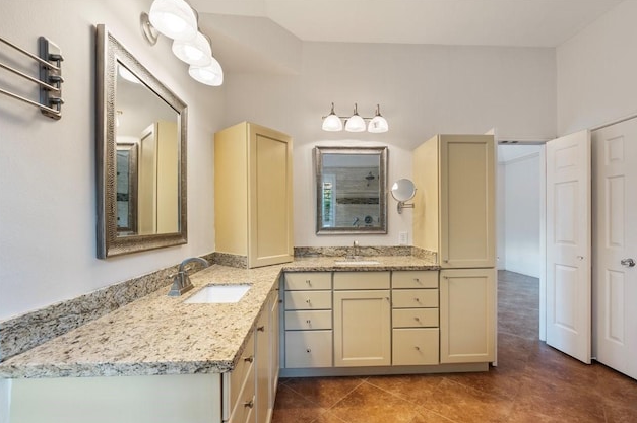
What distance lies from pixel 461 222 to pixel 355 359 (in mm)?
1410

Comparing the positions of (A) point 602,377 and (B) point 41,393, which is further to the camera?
(A) point 602,377

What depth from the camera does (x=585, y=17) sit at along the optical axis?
8.07ft

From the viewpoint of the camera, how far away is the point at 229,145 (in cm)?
239

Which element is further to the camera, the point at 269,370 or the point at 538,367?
the point at 538,367

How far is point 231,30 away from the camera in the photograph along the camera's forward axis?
2.24 metres

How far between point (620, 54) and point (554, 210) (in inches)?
53.8

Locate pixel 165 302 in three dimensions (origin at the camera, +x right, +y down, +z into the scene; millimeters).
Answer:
(-751, 447, 1380)

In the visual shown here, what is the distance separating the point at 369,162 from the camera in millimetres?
2805

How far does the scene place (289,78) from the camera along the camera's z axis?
2.78 metres

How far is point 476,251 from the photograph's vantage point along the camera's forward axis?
2.31 meters

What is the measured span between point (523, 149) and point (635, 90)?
4.07 m

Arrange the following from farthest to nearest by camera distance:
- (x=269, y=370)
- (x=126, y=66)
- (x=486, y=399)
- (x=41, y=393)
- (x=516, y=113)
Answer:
(x=516, y=113) > (x=486, y=399) > (x=269, y=370) > (x=126, y=66) > (x=41, y=393)

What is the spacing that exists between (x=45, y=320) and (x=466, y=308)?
256 centimetres

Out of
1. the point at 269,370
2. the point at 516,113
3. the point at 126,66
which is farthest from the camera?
the point at 516,113

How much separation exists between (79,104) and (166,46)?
35.9 inches

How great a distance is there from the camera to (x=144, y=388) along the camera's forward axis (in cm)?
84

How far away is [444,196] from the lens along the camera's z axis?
230cm

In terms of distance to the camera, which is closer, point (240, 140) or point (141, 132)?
point (141, 132)

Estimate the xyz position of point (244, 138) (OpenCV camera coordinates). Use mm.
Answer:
(-601, -595, 2281)

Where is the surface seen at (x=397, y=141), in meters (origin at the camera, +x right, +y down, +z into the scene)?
(0.80, -0.71, 2.83)

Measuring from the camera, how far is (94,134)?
3.86ft

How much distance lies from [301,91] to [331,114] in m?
0.44
